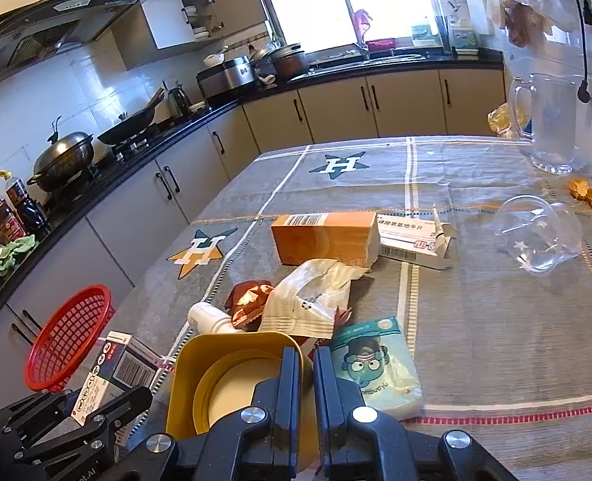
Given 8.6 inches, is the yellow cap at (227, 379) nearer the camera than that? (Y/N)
Y
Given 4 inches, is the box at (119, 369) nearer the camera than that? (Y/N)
N
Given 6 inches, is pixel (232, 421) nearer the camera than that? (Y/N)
Y
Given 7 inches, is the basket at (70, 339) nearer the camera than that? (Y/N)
N
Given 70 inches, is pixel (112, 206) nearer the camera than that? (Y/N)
Y
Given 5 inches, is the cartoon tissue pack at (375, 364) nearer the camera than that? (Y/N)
N
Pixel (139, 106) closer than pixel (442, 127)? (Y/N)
N
